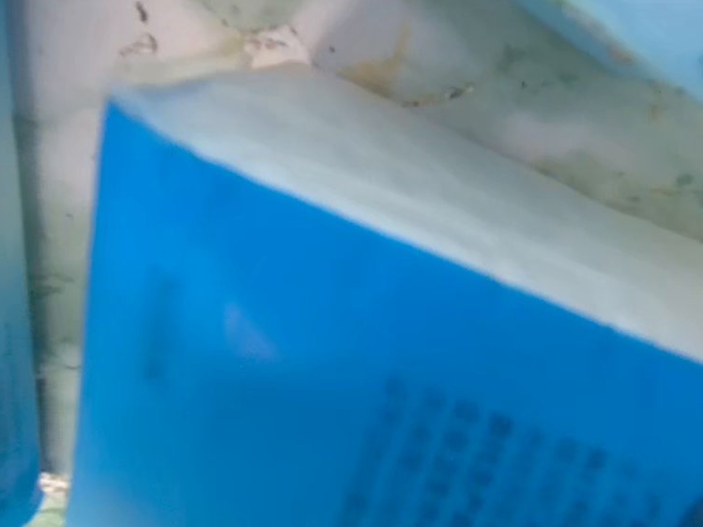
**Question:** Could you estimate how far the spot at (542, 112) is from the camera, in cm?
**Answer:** 11.2 centimetres.

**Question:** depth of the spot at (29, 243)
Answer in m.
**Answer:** 0.132 metres.

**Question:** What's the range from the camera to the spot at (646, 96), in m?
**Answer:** 0.109 metres.

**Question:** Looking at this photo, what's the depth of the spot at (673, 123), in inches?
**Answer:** 4.3 inches.

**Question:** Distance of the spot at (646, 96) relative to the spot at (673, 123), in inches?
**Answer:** 0.3 inches.

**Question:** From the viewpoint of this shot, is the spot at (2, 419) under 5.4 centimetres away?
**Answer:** No.

